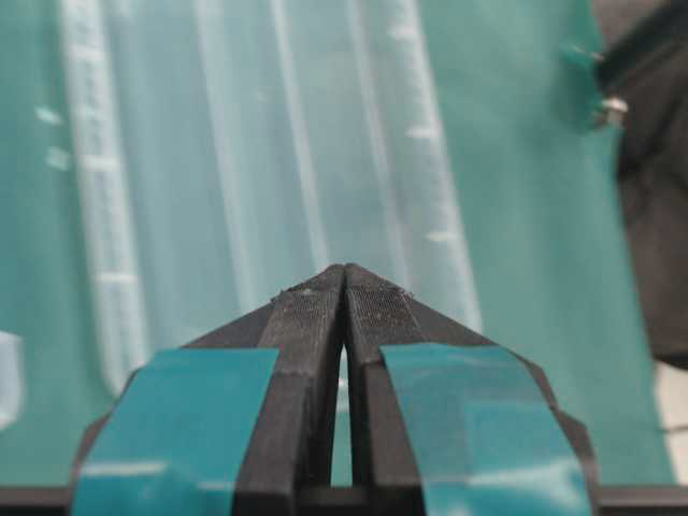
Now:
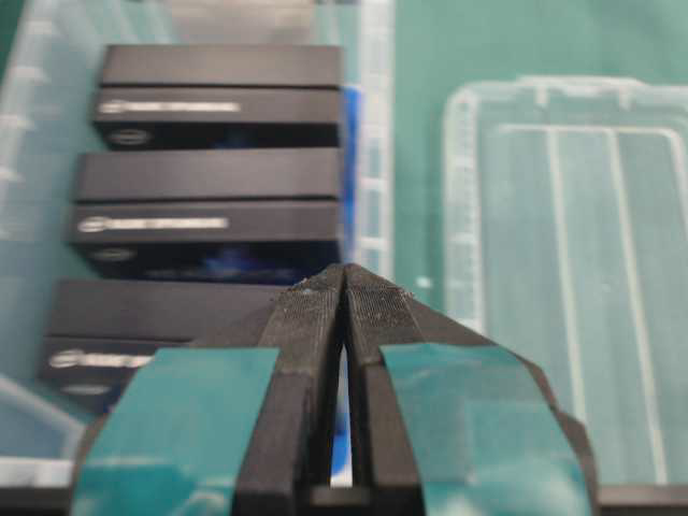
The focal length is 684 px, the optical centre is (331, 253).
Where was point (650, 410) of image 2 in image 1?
[321, 230]
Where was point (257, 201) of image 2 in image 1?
out of view
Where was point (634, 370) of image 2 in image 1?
[303, 189]
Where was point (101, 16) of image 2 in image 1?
out of view
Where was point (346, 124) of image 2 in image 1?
out of view
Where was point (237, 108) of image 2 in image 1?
out of view
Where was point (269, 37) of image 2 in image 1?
out of view
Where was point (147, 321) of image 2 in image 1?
out of view
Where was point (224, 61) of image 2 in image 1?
out of view
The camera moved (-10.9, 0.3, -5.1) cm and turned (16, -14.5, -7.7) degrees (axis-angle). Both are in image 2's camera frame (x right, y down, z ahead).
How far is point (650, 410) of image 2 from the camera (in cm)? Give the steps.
Match in image 1: (321, 230)
Lens distortion: small
Without the rotation = (321, 230) rotated by (-16, 14.5, 7.7) degrees = (490, 438)
Parallax in x = 490 - 650 = -160 px
Pixels from centre = 490 - 331 = 159 px
Depth = (focal length × move right - pixels from centre × move ahead) / parallax = (684 × (-10.9) - 159 × (-5.1)) / (-160) = (-7455.6 - (-810.9)) / (-160) = -6644.7 / (-160) = 41.5 cm
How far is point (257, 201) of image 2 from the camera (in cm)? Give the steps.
Match in image 1: out of view, so can't triangulate
Depth ≈ 35.3 cm
